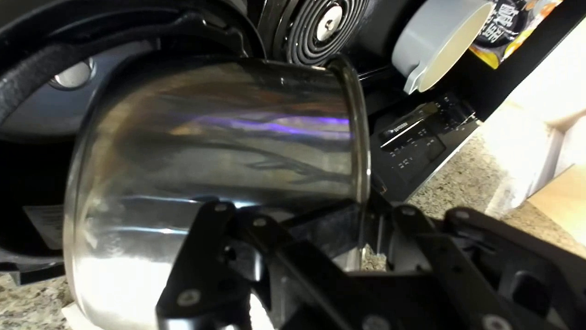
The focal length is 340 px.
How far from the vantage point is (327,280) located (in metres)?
0.085

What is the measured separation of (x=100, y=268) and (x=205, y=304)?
0.079 meters

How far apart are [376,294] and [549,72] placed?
70.40 inches

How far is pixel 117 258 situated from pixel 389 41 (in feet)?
2.709

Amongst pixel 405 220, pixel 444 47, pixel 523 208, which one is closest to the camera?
pixel 405 220

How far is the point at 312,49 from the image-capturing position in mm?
561

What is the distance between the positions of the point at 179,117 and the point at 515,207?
1.033 metres

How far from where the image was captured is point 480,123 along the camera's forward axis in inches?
39.52

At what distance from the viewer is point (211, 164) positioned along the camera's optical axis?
5.62 inches

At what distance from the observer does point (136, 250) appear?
137 millimetres

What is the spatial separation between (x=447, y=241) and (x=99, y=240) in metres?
0.130

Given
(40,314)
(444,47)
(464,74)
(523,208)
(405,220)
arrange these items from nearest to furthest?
(405,220) < (40,314) < (444,47) < (523,208) < (464,74)

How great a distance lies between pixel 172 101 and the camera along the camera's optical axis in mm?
152

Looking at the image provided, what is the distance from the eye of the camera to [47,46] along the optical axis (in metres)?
0.144

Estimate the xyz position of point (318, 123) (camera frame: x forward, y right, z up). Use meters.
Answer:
(0.152, 0.011, 0.018)

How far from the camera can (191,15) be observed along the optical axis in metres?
0.185

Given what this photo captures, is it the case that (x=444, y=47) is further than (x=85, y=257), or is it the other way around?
(x=444, y=47)

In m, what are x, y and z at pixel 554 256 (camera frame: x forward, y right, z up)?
(0.103, 0.079, -0.028)

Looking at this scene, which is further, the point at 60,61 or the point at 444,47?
the point at 444,47

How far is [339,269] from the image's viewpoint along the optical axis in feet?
0.294

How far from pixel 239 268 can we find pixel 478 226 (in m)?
0.085

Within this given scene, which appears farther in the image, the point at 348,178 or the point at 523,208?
the point at 523,208

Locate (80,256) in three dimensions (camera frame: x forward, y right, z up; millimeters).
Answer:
(138, -86, -37)
